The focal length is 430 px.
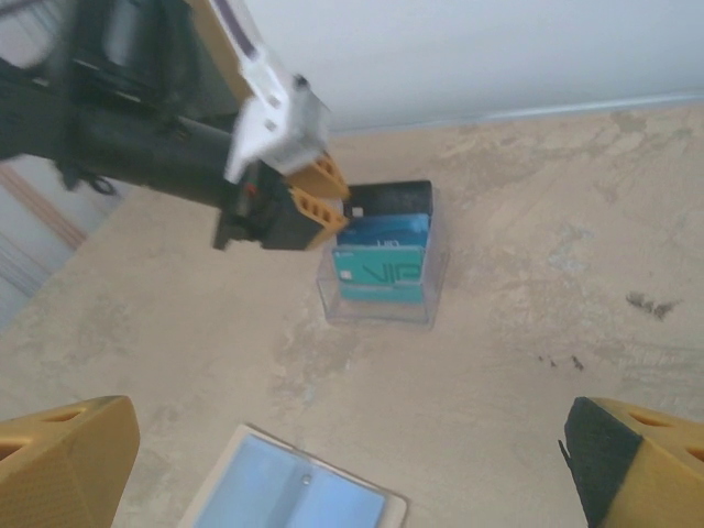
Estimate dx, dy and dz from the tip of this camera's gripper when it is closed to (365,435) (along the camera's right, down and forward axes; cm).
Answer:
(1.2, 10.1, 24.3)

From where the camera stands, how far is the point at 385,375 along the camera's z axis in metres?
0.365

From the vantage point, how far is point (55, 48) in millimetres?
242

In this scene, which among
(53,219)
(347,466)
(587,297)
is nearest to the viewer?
(347,466)

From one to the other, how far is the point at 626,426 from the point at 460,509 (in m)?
0.245

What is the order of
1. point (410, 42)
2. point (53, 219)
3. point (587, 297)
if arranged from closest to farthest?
point (587, 297)
point (410, 42)
point (53, 219)

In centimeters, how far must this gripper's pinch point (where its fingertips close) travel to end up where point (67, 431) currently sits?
5.3

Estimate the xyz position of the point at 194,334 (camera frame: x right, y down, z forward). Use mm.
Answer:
(-172, 82, 480)

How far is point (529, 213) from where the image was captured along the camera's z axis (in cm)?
43.1

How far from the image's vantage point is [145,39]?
0.262 metres

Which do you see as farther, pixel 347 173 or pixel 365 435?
pixel 347 173

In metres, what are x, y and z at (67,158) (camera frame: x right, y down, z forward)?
(-0.171, -0.062, 0.261)

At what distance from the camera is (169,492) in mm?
360

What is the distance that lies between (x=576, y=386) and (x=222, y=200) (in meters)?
0.287

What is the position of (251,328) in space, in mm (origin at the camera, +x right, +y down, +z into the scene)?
(-103, 70, 456)

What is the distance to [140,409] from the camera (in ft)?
1.418

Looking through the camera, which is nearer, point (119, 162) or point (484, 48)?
point (119, 162)

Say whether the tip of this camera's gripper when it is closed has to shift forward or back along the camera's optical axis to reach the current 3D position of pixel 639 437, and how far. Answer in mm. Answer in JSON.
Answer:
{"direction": "back", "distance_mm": 22}

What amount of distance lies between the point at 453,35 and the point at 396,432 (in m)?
0.524

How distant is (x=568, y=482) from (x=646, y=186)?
286 mm

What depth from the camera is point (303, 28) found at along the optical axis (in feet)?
2.192

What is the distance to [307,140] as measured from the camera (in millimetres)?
266

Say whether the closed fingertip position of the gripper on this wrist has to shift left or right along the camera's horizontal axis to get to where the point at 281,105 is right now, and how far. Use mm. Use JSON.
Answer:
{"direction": "left", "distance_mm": 42}

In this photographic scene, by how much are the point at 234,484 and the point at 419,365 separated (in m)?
0.175

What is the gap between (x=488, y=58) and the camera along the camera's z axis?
0.597 metres

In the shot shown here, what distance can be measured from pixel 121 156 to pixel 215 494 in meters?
0.264

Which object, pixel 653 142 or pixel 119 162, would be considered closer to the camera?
pixel 119 162
